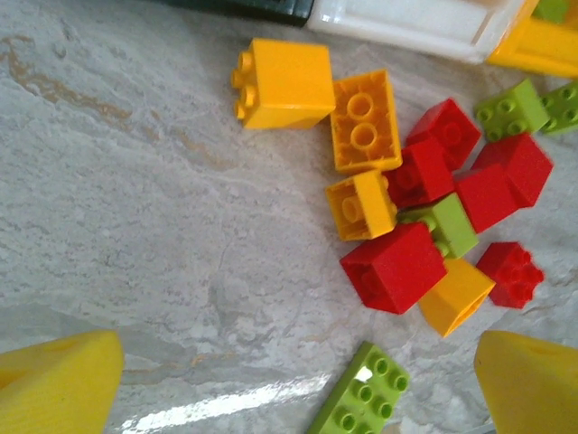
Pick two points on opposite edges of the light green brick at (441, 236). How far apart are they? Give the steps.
True size ≈ 3.1 cm
Endpoints: (427, 206), (452, 258)
Size in pixels = √((452 − 427)² + (258 − 206)²) = 58 px
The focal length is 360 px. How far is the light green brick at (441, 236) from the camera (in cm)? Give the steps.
Distance from the camera = focal length × true size / size in pixels = 360 × 3.1 / 58 = 19.2 cm
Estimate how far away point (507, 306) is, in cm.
23.1
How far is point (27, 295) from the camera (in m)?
0.14
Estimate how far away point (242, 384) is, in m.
0.17
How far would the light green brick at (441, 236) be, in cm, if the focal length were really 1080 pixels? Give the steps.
Distance from the camera = focal length × true size / size in pixels = 1080 × 3.1 / 58 = 57.7 cm
